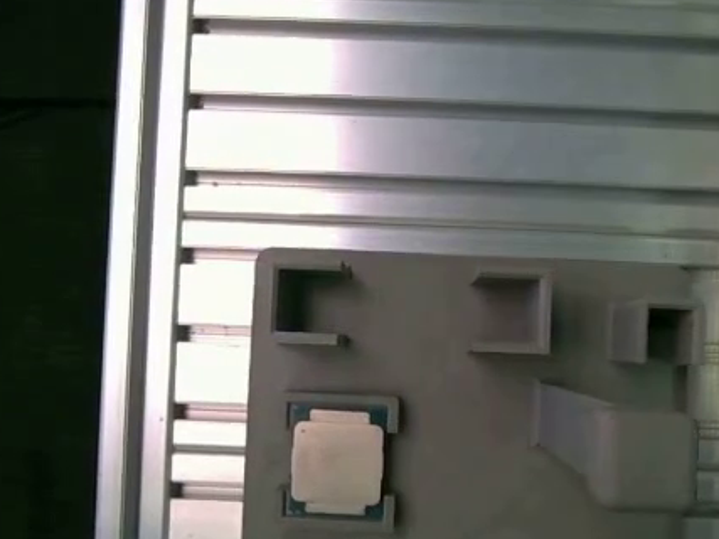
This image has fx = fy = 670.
Of the spot at [628, 315] and the spot at [231, 144], the lower depth value goes to the spot at [628, 315].
The spot at [244, 485] appears at a camera distance of 13.0 inches.
The spot at [714, 181] has a depth from the camera of 13.2 inches.
